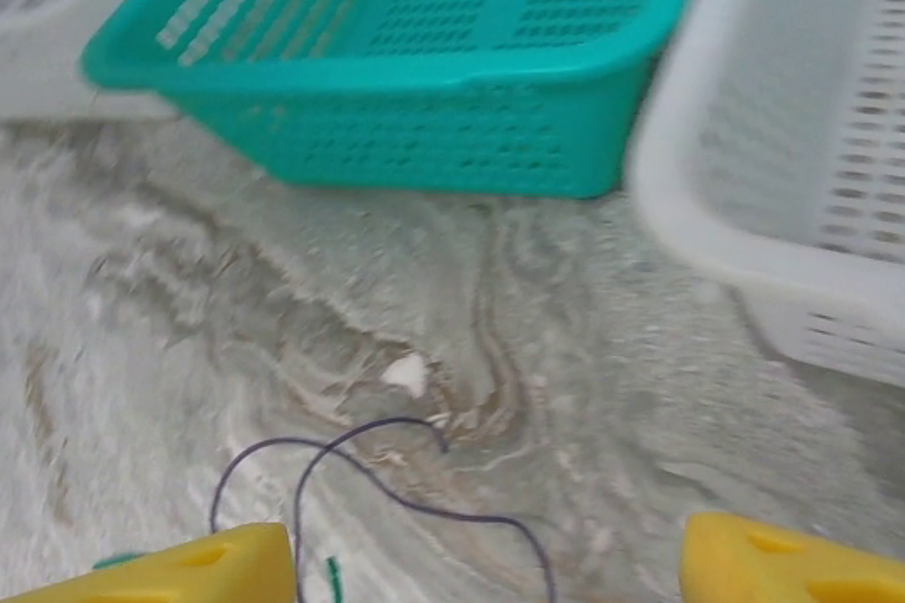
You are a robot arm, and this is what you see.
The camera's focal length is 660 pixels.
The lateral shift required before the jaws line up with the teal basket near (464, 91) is 0.5 cm to the left.
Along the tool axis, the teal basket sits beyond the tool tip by 15.1 cm.
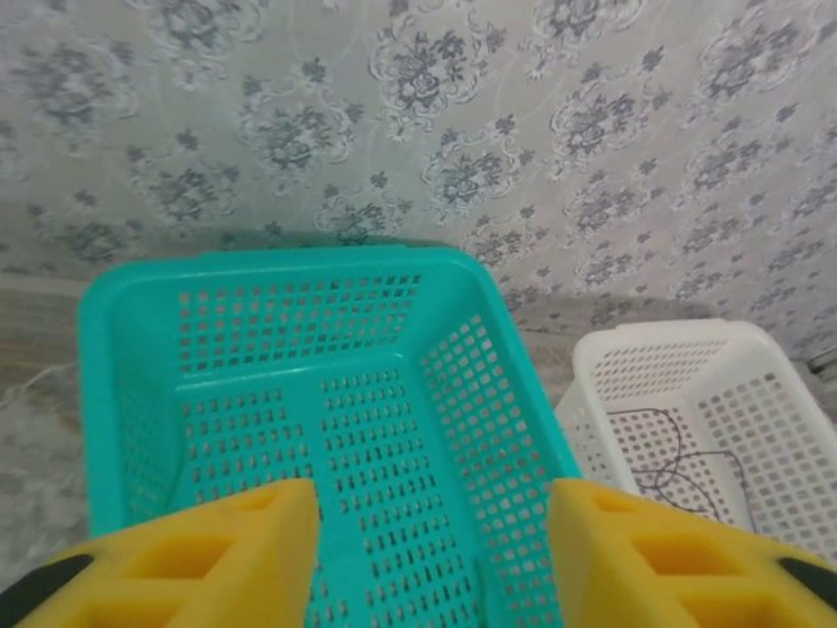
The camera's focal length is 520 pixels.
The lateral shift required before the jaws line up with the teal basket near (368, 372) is 5.1 cm to the left.
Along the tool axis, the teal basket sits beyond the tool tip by 29.1 cm.
